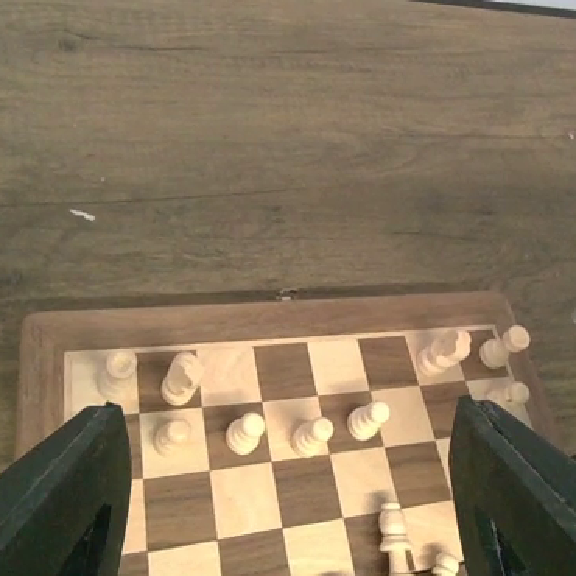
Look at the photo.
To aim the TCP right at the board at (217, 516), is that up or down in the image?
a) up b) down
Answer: b) down
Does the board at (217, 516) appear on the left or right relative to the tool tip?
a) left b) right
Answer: a) left
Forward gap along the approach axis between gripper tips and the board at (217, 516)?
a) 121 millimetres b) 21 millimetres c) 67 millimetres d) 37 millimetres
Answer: a) 121 millimetres
